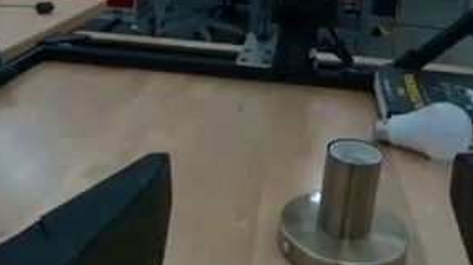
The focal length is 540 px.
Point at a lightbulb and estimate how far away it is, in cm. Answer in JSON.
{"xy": [427, 127], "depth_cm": 53.9}
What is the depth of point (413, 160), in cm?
54.0
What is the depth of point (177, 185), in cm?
45.0
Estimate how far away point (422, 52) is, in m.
0.74
